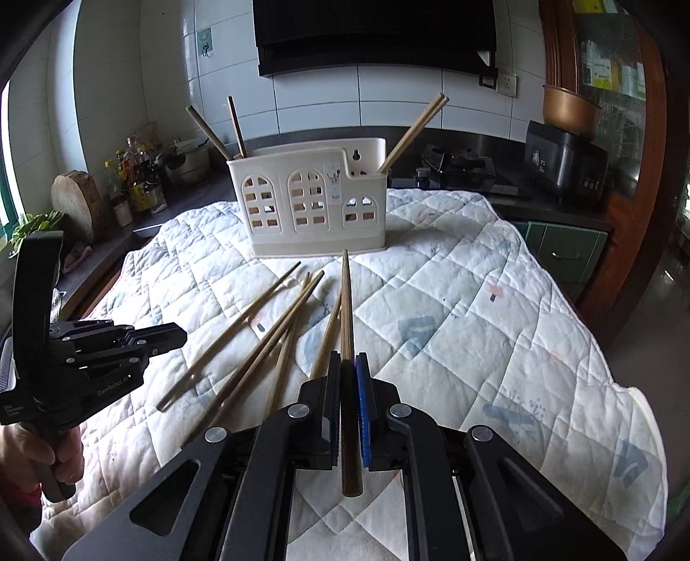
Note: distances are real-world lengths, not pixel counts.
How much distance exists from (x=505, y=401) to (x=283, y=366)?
19.4 cm

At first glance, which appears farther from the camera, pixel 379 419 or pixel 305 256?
pixel 305 256

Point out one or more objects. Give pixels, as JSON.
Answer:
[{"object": "chopstick", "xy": [346, 302]}]

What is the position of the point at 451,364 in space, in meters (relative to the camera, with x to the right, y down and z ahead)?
(0.095, 0.061, 0.215)

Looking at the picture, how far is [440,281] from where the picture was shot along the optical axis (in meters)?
0.300

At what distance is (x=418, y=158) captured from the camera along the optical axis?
0.890 m

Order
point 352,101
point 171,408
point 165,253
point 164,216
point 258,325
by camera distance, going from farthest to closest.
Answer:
point 352,101, point 164,216, point 165,253, point 258,325, point 171,408

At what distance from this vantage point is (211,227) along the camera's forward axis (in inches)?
18.45

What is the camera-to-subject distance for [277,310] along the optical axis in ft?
0.921

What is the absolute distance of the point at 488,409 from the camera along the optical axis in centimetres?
17.7

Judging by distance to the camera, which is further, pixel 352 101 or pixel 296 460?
pixel 352 101

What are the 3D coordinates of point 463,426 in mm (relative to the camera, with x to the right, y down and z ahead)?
(91, 101, 170)

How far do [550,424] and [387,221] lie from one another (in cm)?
37.0

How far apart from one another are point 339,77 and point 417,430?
111.9 centimetres

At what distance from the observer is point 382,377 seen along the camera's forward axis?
0.696 ft

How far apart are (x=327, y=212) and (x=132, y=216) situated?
0.846 meters

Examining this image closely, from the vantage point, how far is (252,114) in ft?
2.835

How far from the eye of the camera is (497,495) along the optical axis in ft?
0.130
